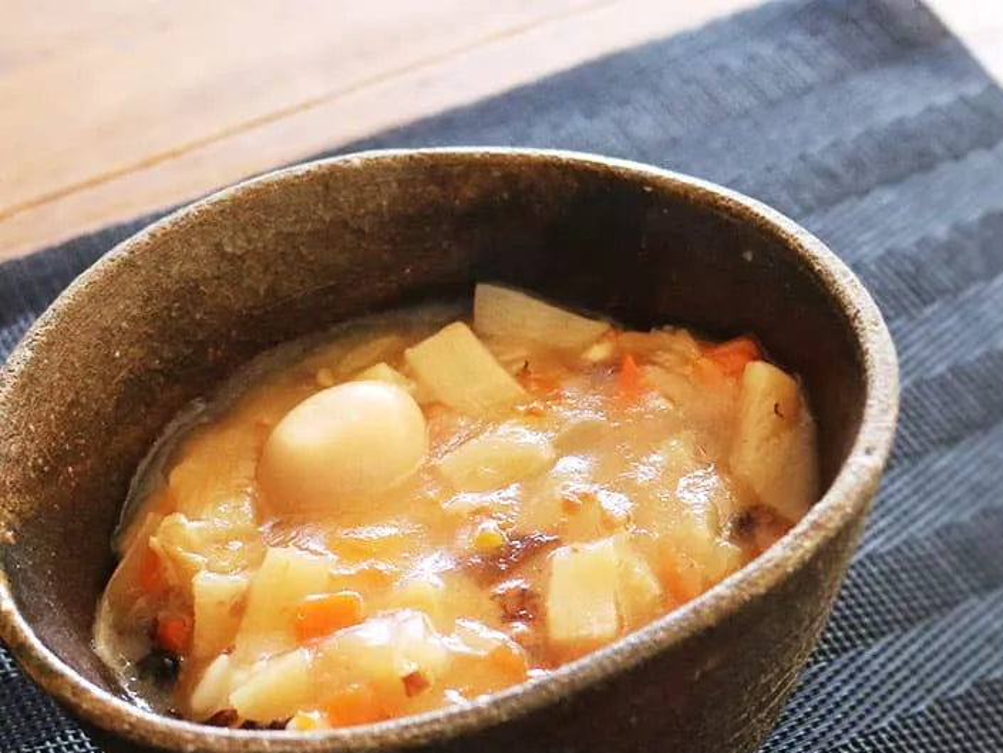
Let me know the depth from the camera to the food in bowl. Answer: 36.9 centimeters
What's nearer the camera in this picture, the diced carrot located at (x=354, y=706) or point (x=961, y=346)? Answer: the diced carrot located at (x=354, y=706)
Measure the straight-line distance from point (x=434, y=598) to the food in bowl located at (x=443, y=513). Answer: 2.0 centimeters
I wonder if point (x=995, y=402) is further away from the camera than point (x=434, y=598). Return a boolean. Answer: true
